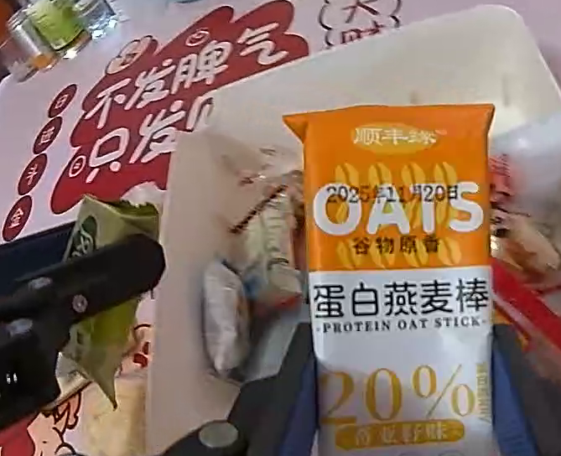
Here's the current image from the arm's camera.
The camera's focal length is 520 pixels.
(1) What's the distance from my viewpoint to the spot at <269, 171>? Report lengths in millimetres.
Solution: 390 millimetres.
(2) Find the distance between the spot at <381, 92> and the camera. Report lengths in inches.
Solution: 13.9 inches.
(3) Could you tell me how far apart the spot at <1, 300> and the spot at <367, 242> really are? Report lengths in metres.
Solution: 0.094 metres.
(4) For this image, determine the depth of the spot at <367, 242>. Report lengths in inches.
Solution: 4.2 inches.
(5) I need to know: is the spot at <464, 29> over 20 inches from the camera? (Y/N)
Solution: N.
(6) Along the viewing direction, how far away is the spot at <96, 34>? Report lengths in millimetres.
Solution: 751 millimetres.
